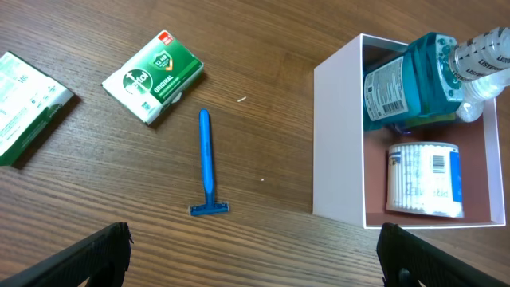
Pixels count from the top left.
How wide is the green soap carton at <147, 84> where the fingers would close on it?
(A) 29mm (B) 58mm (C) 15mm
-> B
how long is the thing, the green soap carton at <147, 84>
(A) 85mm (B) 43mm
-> A
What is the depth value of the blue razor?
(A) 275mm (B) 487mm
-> A
